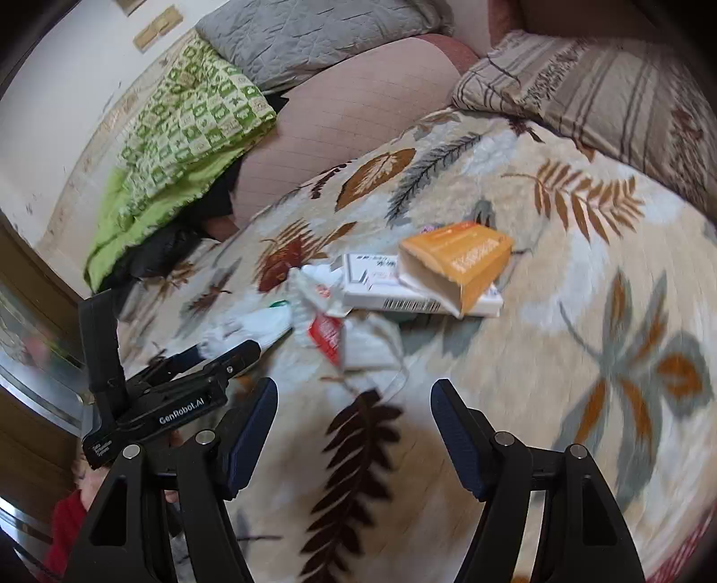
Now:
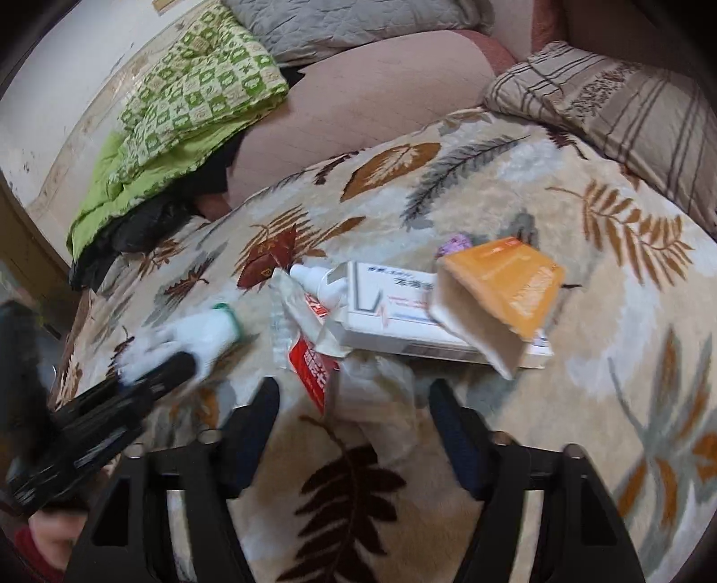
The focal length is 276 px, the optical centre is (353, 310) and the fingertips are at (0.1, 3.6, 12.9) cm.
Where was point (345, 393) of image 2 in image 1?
[350, 345]
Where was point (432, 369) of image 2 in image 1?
[417, 328]
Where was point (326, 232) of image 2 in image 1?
[326, 238]
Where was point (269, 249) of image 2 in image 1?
[282, 257]
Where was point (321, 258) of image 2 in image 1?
[324, 259]
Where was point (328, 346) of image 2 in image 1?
[334, 311]
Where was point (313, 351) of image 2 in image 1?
[325, 321]
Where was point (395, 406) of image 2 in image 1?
[387, 350]
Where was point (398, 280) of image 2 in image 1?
[378, 262]
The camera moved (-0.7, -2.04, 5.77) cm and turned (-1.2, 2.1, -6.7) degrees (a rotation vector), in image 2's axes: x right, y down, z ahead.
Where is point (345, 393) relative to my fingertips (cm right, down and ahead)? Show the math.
Match in image 1: (350, 345)
Lens distortion: small
With the camera's turn undone = (350, 345) rotated by (1.2, -2.1, 6.7) degrees = (336, 338)
Shift in y = 338 - 393 = -55 px
Pixels from centre = 338 - 310 = 28 px
Depth = (focal length * move down - pixels from centre * move ahead) / shift = (276 * (-2.04) - 28 * 5.77) / (-55) = (-563.04 - 161.56) / (-55) = -724.6 / (-55) = 13.2 cm
Right of the camera = (x - centre x) * depth / focal length = (345 - 353) * 13.2 / 276 = -0.4 cm
Down from the camera = (y - centre y) * depth / focal length = (393 - 310) * 13.2 / 276 = 4.0 cm
From the fingertips = (right, down, depth) - fingertips = (-0.4, 4.0, 13.2) - (0.1, 3.6, 12.9) = (-0.5, 0.4, 0.3) cm
Would closing now pinch that exact spot? yes
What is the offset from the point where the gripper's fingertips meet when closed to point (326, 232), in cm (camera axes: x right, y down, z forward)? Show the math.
Match in image 1: (326, 238)
Lens distortion: small
With the camera's turn undone = (326, 238) rotated by (1.2, -2.1, 6.7) degrees = (325, 228)
Shift in y = 228 - 232 = -4 px, too small to triangulate
Depth ≈ 26.9 cm
Right of the camera ≈ -2.7 cm
Down from the camera ≈ -7.9 cm
From the fingertips = (right, down, depth) - fingertips = (-2.7, -7.9, 26.9) - (0.1, 3.6, 12.9) = (-2.8, -11.5, 14.0) cm
Would closing now pinch that exact spot? no
